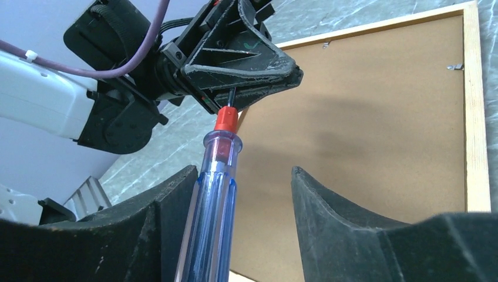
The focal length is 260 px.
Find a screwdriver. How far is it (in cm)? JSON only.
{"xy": [202, 267], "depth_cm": 10.0}
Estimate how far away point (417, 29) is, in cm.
37.9
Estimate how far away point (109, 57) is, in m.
0.238
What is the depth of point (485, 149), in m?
0.233
